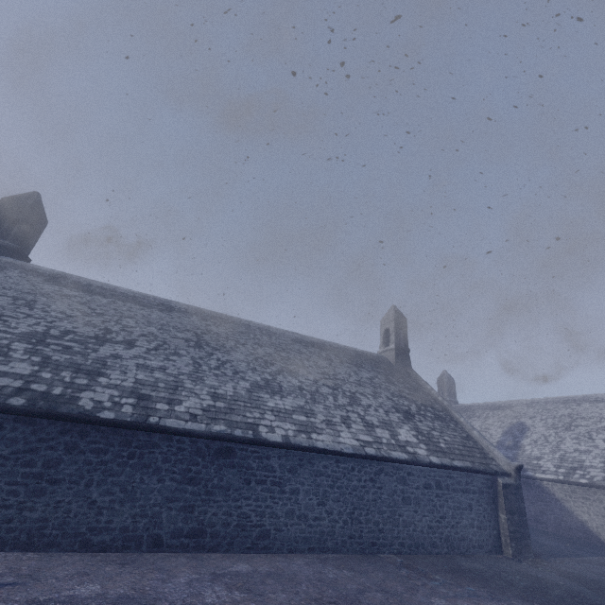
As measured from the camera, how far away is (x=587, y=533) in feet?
55.0

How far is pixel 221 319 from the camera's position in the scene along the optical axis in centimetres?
1688

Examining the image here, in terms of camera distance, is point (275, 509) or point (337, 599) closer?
point (337, 599)

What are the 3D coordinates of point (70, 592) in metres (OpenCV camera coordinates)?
(-4.17, 5.20, 5.43)

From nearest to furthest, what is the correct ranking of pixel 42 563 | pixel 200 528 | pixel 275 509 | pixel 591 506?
pixel 42 563
pixel 200 528
pixel 275 509
pixel 591 506

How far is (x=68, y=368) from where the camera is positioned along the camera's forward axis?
916 cm

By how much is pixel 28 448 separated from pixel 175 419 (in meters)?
3.30

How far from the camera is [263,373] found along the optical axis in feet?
42.5

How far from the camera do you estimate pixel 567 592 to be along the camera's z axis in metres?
8.64

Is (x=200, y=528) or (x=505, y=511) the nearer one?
(x=200, y=528)

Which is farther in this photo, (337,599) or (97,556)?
(97,556)

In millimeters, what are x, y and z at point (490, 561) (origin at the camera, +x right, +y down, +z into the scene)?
(6562, 9074, 10578)

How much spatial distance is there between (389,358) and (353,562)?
13055 mm

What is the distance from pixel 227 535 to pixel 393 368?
1369 cm

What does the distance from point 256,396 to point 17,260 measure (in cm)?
1311

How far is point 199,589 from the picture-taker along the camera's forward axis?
6.12 meters

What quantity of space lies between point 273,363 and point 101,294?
29.5 feet

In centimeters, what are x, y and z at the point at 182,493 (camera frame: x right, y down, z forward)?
(-327, 524, 828)

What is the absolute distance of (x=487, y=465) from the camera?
12953mm

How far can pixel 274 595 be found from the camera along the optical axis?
6285 mm

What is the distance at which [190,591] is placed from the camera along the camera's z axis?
6000 mm

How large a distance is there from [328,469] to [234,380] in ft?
15.2

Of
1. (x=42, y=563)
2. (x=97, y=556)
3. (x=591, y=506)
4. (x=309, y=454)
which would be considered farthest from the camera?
(x=591, y=506)
